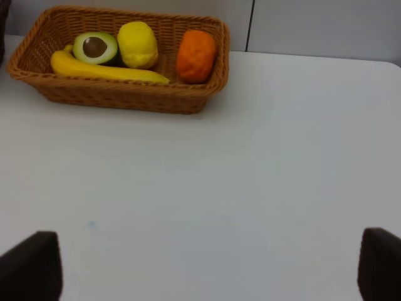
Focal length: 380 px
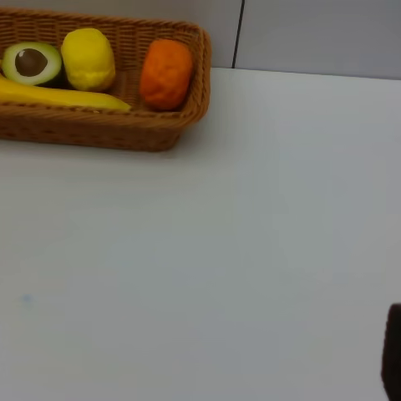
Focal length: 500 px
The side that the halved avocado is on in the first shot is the left.
